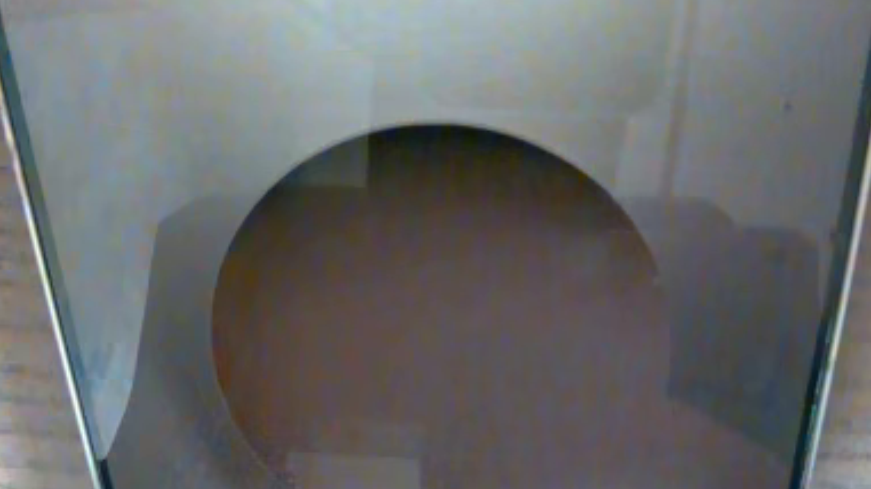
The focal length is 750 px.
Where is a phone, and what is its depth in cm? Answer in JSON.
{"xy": [442, 147], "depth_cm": 6.8}
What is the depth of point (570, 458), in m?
0.081
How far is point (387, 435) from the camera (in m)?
0.081
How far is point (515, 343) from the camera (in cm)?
7.6
